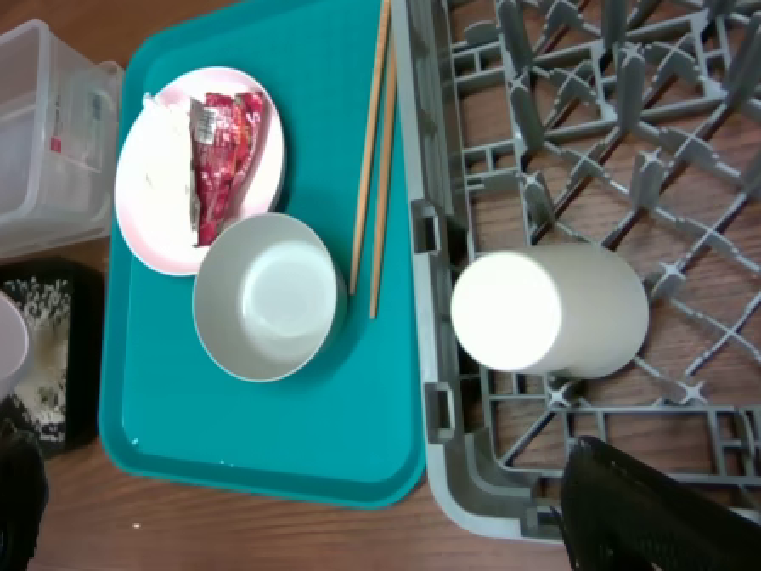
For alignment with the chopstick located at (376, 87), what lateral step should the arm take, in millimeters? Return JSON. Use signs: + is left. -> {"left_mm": -54}
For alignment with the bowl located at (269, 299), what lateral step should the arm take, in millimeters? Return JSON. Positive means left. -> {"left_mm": 27}
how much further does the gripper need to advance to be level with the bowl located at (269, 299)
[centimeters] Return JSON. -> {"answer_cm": 31.3}
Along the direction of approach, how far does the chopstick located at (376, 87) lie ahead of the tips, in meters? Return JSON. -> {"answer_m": 0.365}
